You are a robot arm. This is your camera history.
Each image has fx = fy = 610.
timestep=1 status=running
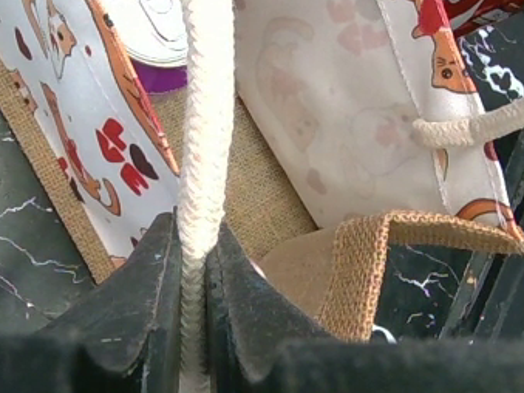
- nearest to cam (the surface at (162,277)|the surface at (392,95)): surface at (162,277)
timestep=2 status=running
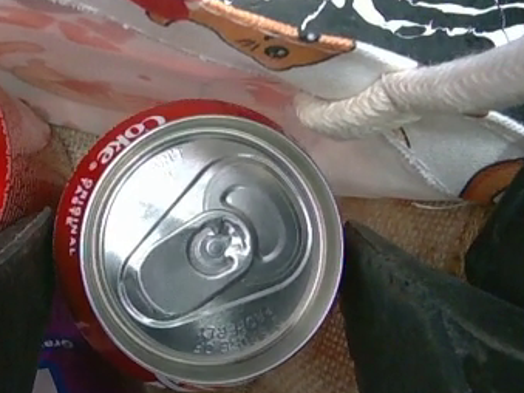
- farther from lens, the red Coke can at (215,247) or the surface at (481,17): surface at (481,17)
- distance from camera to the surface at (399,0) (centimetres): 26.1
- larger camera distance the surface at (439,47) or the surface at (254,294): surface at (439,47)
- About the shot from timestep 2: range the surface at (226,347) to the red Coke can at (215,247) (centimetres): 2.0
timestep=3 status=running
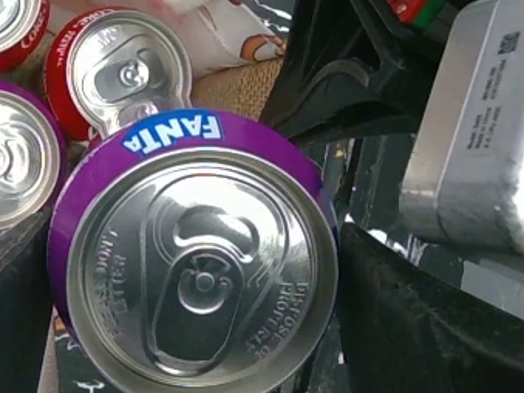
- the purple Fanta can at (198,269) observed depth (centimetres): 11.7
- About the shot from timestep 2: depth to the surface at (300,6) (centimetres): 24.8
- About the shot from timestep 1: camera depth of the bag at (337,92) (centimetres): 28.5
